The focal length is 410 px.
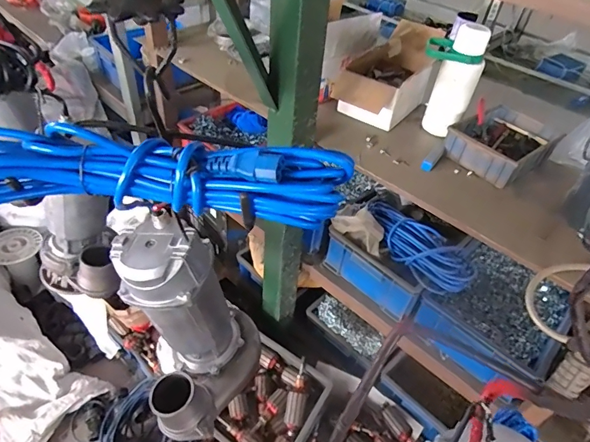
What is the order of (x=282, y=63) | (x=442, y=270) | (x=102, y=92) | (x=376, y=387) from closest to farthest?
1. (x=282, y=63)
2. (x=442, y=270)
3. (x=376, y=387)
4. (x=102, y=92)

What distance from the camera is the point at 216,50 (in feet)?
4.321

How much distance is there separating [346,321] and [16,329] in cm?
119.9

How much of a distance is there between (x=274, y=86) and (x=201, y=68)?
0.573 metres

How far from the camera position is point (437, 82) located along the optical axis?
38.77 inches

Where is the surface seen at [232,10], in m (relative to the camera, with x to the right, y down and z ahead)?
(-0.109, -0.368, 0.712)

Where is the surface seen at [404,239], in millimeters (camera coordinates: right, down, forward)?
(294, 50, 1100)

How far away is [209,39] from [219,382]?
3.426 feet

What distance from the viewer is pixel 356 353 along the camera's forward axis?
130.9 centimetres

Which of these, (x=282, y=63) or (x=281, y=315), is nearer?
(x=282, y=63)

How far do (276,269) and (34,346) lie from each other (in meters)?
0.989

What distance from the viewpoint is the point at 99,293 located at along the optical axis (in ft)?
2.962

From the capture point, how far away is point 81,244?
3.040 feet

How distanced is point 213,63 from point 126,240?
0.913 meters

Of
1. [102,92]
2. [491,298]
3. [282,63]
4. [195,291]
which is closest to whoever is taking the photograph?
[195,291]

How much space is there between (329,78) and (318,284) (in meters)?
0.713

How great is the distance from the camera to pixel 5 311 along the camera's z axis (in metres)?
1.492

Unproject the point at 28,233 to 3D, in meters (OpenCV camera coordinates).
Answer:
(-1.167, 0.053, 1.782)

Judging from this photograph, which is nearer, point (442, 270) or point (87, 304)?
point (442, 270)

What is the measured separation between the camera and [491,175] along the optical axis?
2.953 ft

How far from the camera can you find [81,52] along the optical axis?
5.489ft

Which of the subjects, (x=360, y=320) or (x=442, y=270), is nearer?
(x=442, y=270)

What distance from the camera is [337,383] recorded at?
1.294 m
